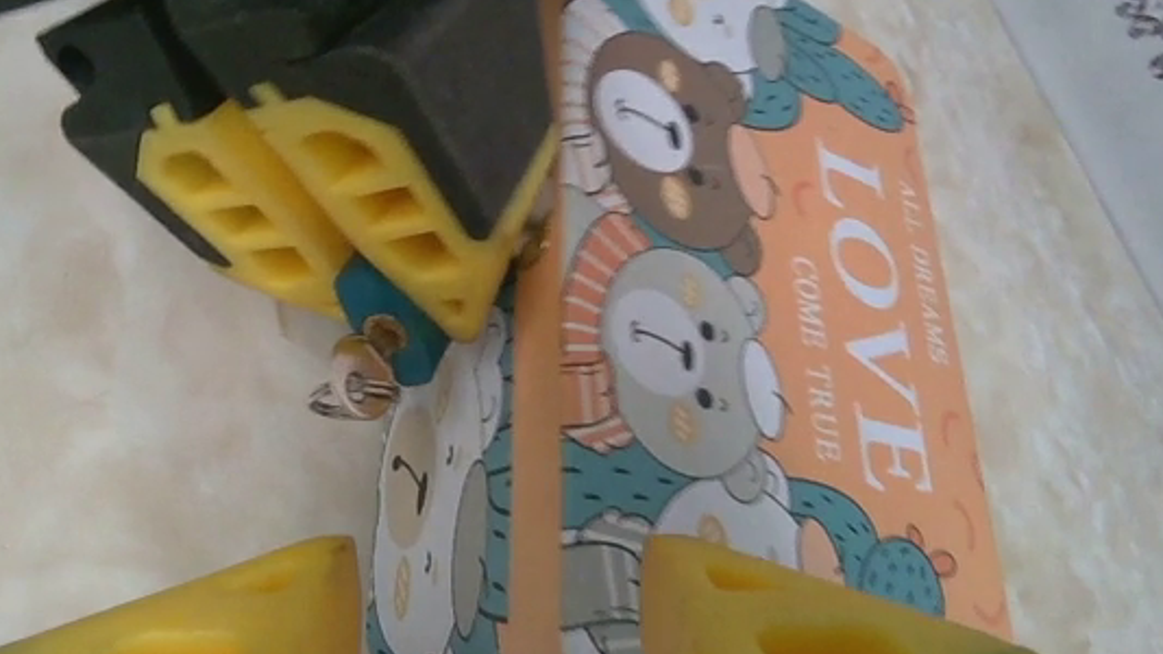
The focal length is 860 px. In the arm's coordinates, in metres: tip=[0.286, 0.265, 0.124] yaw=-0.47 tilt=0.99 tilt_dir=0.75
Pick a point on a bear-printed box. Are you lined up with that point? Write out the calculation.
Bear-printed box: pixel (721, 365)
Where the gripper would land if lowered vertically: (250, 625)
Gap right in the picture ≈ 0.064 m
Gap up in the picture ≈ 0.044 m
Picture right, in the arm's axes = (cos(yaw), sin(yaw)) = (cos(-0.47), sin(-0.47)) = (0.892, -0.453)
Picture up, in the arm's axes = (-sin(yaw), cos(yaw)) = (0.453, 0.892)
Move = gap right × picture right + gap up × picture up = 0.064 × (0.892, -0.453) + 0.044 × (0.453, 0.892) = (0.077, 0.010) m
New position = tip + move = (0.286, 0.265) + (0.077, 0.010) = (0.363, 0.275) m
Distance to move = √(0.077² + 0.010²) = 0.078 m
Lined up (within 0.02 m)? 0.078 ≥ 0.02, so no
